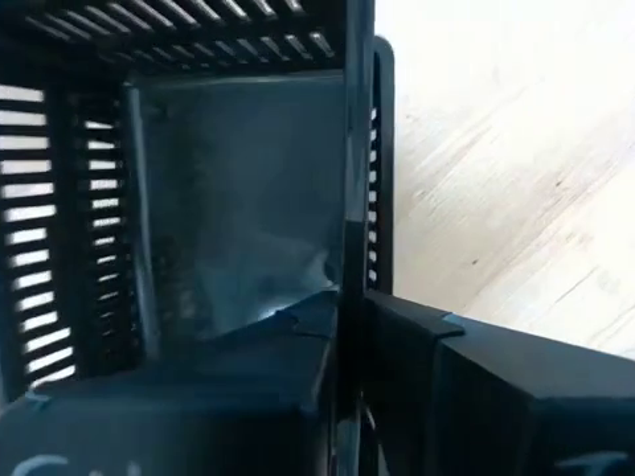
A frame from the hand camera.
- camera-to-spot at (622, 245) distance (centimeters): 18.8
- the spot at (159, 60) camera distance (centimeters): 16.1
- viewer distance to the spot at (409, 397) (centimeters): 6.8
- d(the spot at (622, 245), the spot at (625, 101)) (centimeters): 6.1
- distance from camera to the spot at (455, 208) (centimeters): 19.2
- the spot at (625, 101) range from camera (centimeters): 18.2
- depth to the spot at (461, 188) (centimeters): 19.1
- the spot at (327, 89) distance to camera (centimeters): 16.7
